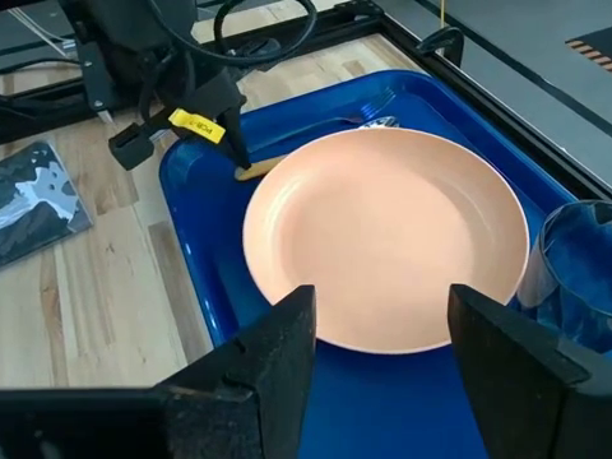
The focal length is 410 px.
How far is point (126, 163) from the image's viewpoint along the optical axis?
14.69 inches

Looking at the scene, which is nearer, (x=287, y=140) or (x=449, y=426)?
(x=449, y=426)

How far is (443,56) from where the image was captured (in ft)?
1.830

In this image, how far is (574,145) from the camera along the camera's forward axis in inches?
64.67

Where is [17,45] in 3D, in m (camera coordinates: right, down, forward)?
(-0.439, -0.282, 0.678)

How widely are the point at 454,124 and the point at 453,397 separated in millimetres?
320

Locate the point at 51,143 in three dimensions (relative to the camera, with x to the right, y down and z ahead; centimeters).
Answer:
(-30.4, -10.4, 52.9)

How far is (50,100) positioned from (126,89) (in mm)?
102

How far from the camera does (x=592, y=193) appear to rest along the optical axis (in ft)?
1.255

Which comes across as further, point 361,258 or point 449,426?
point 361,258

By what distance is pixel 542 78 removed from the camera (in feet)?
6.384

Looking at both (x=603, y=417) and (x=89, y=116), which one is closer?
(x=603, y=417)

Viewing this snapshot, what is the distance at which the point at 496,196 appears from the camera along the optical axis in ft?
1.232

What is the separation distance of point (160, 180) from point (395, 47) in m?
0.390

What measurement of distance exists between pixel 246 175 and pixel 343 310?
19.3 centimetres

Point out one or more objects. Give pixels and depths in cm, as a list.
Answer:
- plate (385, 236): 38.7 cm

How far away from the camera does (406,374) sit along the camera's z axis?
313 millimetres

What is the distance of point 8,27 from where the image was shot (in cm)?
72.5
